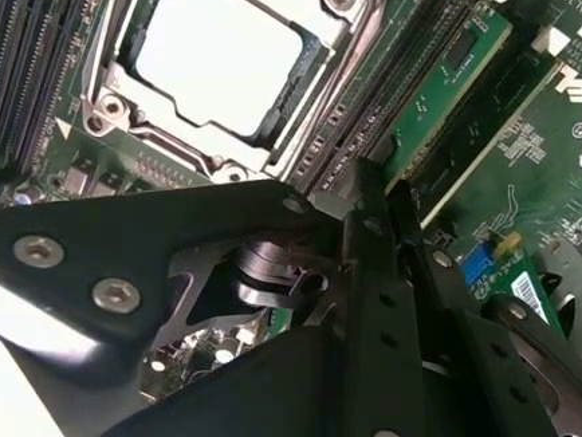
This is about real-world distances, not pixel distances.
Between the spot at pixel (x=145, y=414) and the spot at pixel (x=504, y=245), the distance is 6 inches.
Between the spot at pixel (x=209, y=233) and the spot at pixel (x=90, y=110), the distance is 4 inches.
Between the spot at pixel (x=31, y=416) and the spot at pixel (x=294, y=20), the distance is 5 inches.
In camera coordinates, the spot at pixel (x=31, y=416) has a depth of 3 inches.
The z-distance from the camera to the spot at pixel (x=209, y=233) is 4 inches.
